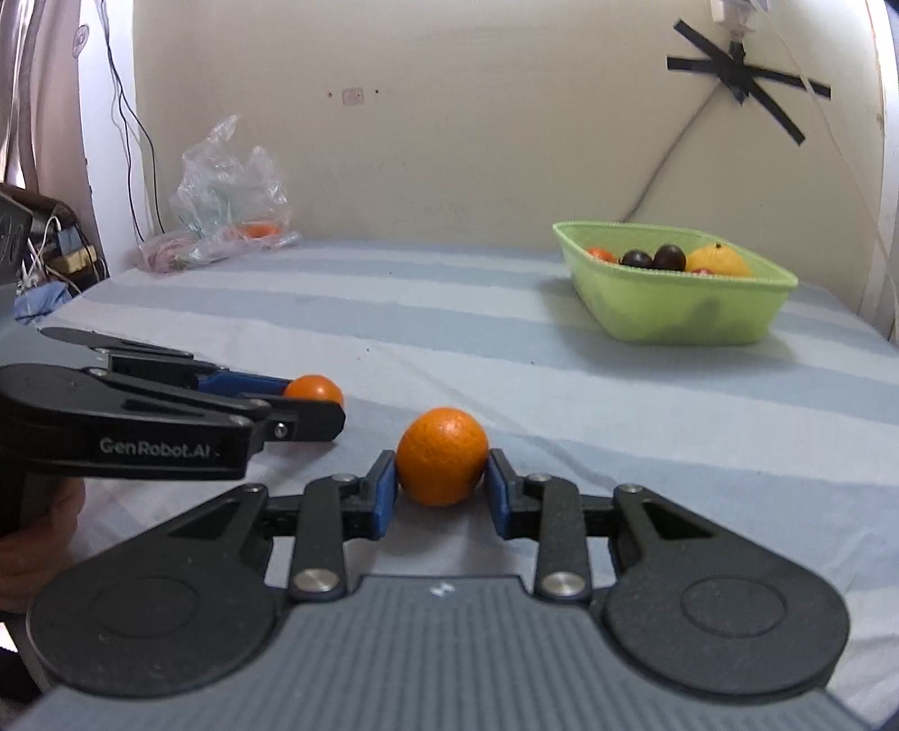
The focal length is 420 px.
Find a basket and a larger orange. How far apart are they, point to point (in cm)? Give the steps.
Basket: at (677, 308), depth ≈ 22.5 cm
Larger orange: at (441, 456), depth ≈ 12.9 cm
Gap in the image plane ≈ 15.8 cm
Depth gap = 22.5 - 12.9 = 9.6 cm
Distance = sqrt(gap in the image plane^2 + depth gap^2) = sqrt(15.8^2 + 9.6^2) = 18.5 cm
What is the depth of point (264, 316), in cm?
33.2
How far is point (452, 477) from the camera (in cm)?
12.9
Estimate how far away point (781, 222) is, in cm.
37.0
